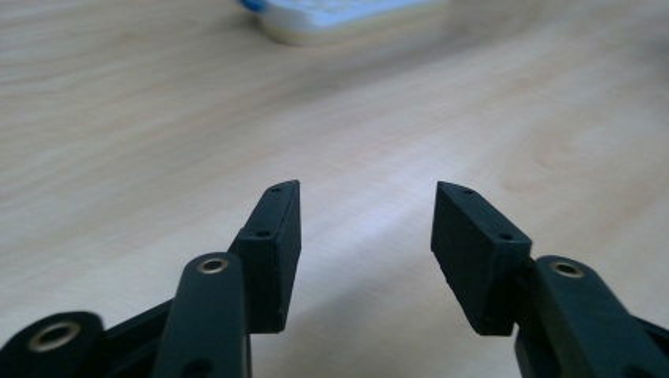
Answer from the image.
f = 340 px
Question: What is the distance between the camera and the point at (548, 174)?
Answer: Somewhere near 6.8 inches.

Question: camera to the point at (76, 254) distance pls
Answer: 5.2 inches or so.

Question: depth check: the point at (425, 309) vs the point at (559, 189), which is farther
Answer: That's the point at (559, 189).

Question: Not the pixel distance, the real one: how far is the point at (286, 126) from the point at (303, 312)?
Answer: Around 3.9 inches, point to point.

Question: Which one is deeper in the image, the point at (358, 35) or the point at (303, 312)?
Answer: The point at (358, 35) is further.

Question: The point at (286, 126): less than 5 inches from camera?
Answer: Nope.

